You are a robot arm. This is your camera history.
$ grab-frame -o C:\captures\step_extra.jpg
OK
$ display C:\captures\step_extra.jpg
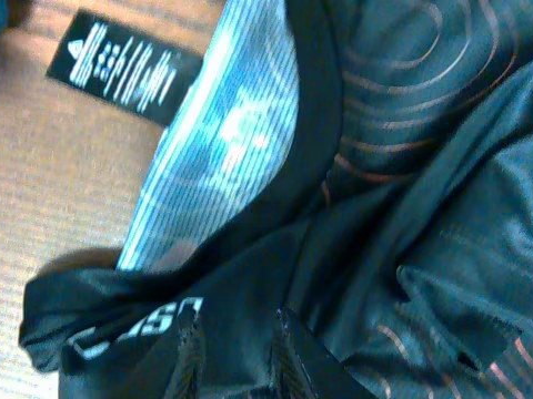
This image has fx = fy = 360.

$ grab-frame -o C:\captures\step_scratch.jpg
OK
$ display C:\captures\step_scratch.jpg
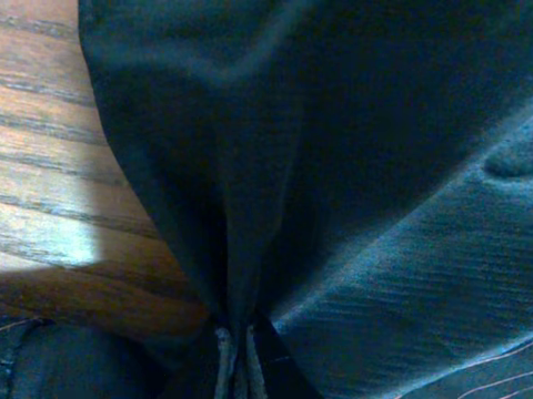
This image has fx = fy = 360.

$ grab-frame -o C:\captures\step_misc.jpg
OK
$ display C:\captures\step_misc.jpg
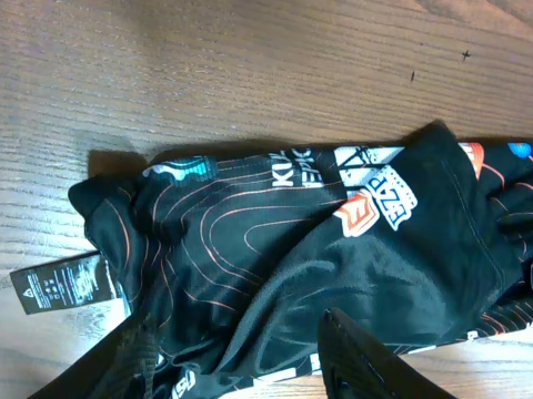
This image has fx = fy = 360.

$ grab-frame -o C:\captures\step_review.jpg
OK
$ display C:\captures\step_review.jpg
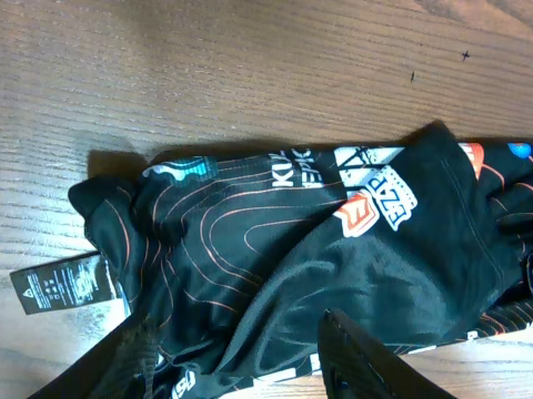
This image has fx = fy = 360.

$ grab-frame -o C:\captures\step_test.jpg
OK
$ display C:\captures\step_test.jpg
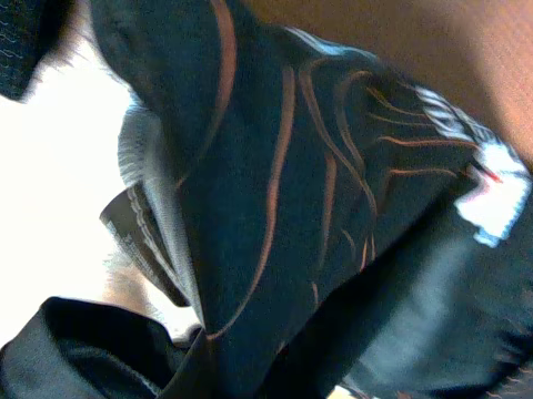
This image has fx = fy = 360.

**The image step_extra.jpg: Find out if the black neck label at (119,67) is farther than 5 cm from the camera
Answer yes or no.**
Yes

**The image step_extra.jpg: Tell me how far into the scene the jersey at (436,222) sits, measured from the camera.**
The camera sees the jersey at (436,222) at a depth of 13.2 cm.

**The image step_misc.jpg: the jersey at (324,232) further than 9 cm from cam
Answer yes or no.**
Yes

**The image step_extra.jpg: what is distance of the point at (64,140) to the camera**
The camera depth at the point at (64,140) is 13.0 cm.

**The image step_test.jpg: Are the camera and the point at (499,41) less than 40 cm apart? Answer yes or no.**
Yes

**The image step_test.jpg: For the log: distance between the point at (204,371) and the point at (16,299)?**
The actual distance between the point at (204,371) and the point at (16,299) is close to 18.6 cm.

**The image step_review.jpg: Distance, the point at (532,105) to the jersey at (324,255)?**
The jersey at (324,255) lies at a distance from the point at (532,105) of about 18.8 cm.

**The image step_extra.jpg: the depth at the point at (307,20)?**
The point at (307,20) has a depth from the camera of 14.2 cm.

